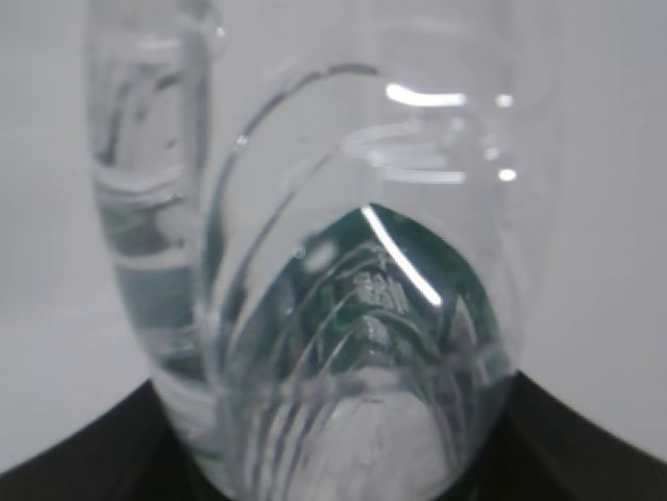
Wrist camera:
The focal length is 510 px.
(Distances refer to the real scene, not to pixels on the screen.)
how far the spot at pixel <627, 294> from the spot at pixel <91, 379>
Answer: 33.8 cm
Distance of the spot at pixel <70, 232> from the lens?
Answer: 33.4 cm
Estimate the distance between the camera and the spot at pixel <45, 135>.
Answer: 30.6 cm
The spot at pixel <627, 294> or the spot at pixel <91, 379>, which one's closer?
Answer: The spot at pixel <627, 294>
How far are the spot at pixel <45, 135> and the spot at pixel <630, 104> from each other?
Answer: 34.6 cm
